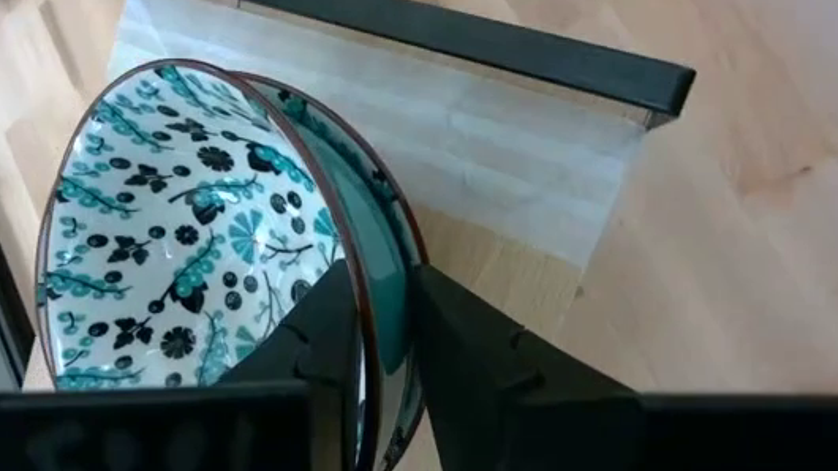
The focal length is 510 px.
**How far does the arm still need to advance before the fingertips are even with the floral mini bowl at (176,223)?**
0.051 m.

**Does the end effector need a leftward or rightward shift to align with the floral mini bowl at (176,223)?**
Left.

